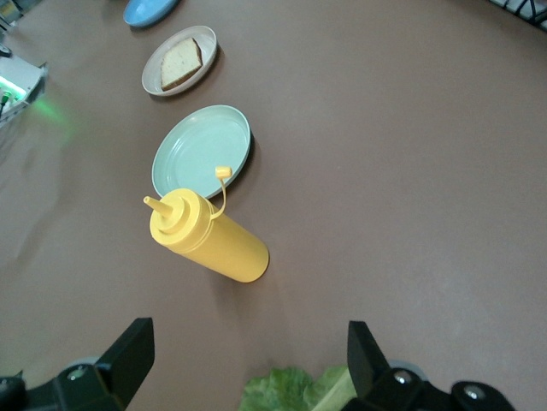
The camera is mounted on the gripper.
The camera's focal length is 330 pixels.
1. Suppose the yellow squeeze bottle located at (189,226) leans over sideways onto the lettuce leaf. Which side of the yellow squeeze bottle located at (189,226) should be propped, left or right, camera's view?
Right.
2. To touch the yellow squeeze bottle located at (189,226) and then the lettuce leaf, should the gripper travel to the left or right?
Right.
